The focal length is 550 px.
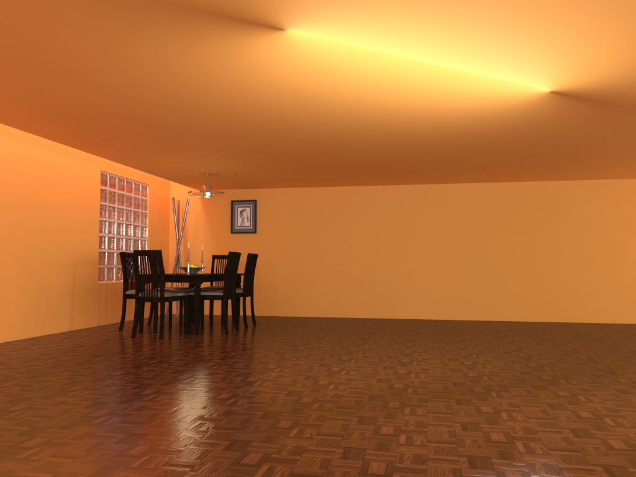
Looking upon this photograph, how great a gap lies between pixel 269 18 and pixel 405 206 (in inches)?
193

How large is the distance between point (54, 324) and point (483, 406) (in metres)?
4.32

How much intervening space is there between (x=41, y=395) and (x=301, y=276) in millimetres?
4703

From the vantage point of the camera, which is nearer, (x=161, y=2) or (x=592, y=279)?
(x=161, y=2)

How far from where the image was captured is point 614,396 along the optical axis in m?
2.77

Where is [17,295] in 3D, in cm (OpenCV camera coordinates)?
(-265, 50, 486)

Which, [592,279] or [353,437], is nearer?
[353,437]

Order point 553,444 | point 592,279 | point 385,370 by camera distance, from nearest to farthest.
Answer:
point 553,444 → point 385,370 → point 592,279

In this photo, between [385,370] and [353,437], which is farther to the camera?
[385,370]

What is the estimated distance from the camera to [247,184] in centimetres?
706

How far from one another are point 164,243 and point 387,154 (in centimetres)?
373

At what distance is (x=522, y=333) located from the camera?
544cm

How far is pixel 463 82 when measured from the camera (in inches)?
125

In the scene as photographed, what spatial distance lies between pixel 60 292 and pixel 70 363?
196cm

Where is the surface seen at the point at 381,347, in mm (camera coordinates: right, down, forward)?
(511, 884, 4467)

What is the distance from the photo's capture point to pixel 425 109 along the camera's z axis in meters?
3.71

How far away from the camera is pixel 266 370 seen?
3449 mm

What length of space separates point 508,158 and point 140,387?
4.03 metres

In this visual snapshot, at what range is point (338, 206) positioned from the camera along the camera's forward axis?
725 cm

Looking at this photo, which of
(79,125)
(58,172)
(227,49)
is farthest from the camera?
(58,172)

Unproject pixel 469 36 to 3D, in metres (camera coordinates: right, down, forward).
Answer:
(0.70, -0.94, 2.56)

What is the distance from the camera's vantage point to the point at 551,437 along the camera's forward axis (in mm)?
2096

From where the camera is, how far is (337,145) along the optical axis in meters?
4.83
